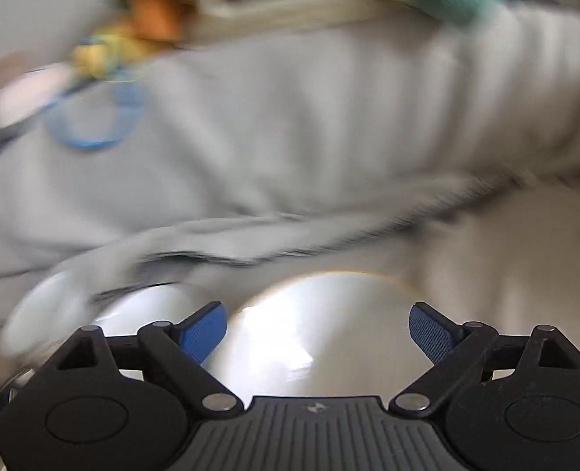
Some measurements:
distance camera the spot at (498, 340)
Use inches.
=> 3.0 inches.
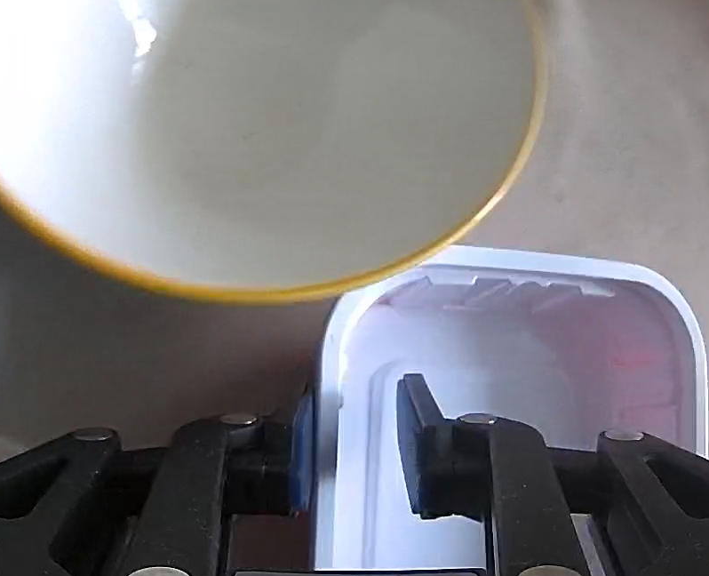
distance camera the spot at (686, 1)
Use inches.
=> 11.4 inches.
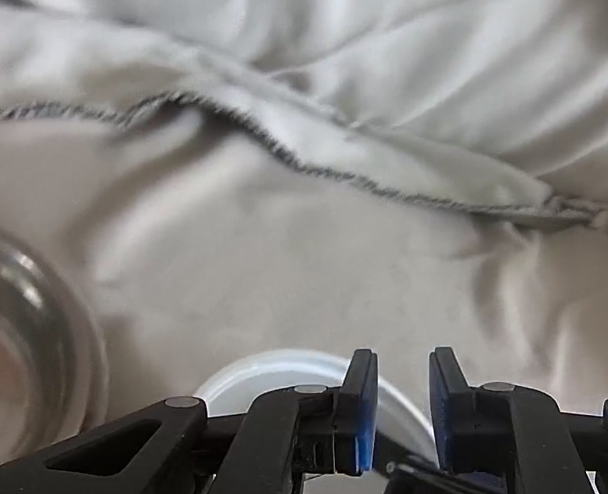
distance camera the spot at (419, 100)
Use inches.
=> 22.8 inches.
